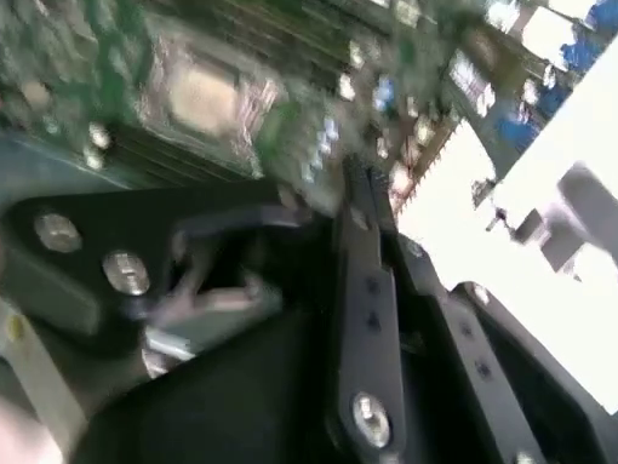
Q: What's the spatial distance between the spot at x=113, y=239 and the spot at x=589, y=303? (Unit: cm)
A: 50
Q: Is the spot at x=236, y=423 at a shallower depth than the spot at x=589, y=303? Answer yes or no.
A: Yes.
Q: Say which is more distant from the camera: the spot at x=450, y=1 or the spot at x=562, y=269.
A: spot at x=562, y=269
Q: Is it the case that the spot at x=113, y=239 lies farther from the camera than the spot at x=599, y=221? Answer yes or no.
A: No.
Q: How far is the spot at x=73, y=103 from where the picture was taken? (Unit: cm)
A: 35
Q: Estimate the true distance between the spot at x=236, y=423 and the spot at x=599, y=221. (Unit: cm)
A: 37
